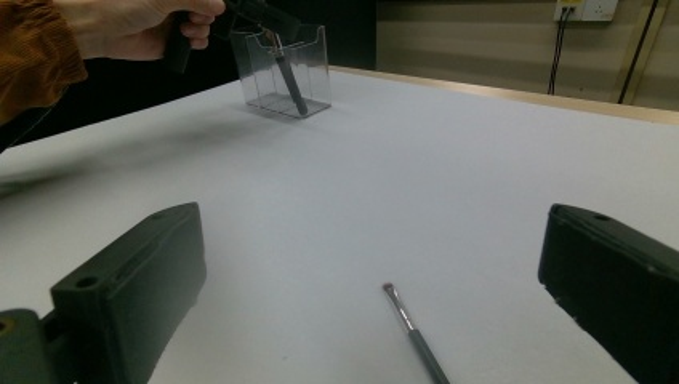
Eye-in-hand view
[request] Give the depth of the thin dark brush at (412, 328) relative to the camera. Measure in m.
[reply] Around 0.177 meters
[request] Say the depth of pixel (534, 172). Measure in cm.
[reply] Around 28.9 centimeters
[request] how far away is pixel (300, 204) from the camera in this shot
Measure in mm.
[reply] Around 283 millimeters
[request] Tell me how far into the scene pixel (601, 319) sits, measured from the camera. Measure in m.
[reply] Around 0.073 meters
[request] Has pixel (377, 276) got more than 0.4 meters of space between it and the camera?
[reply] No
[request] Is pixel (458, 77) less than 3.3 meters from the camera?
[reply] Yes
